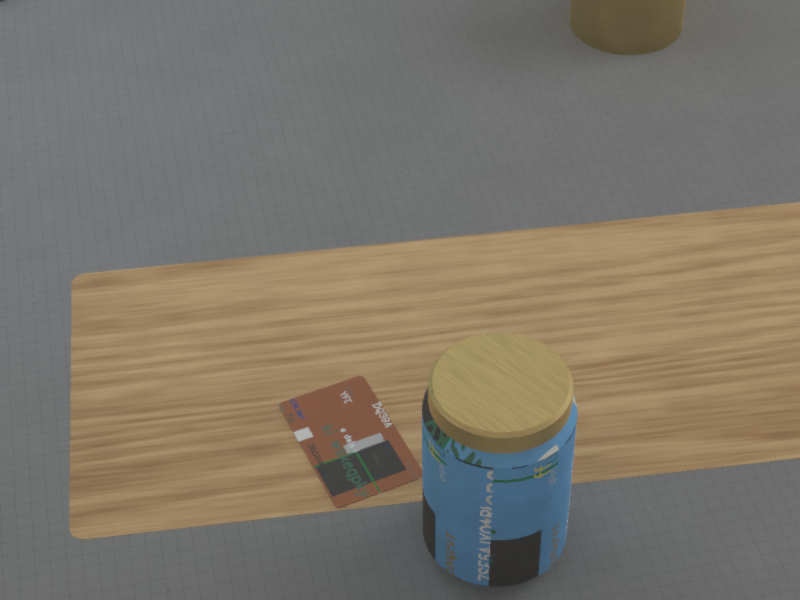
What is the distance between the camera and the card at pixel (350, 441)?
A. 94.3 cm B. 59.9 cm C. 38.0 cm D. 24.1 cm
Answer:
A
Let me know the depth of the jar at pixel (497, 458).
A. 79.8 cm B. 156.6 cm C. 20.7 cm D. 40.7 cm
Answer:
A
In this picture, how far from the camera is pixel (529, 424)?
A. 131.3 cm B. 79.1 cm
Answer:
B
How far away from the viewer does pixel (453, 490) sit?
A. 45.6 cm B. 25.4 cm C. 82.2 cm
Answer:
C
